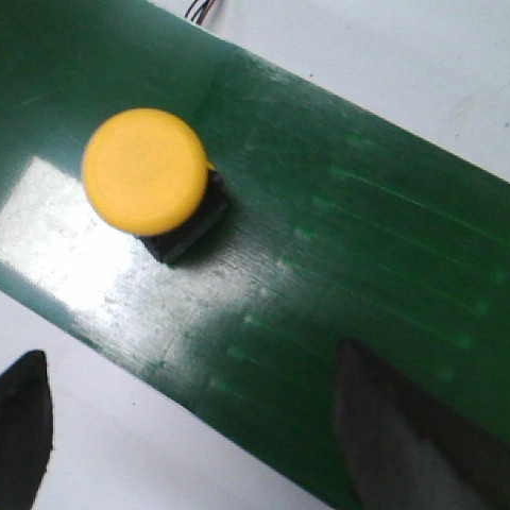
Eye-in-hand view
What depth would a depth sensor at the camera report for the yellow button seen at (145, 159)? 149 mm
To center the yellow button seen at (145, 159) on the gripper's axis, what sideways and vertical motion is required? left 14 mm and up 41 mm
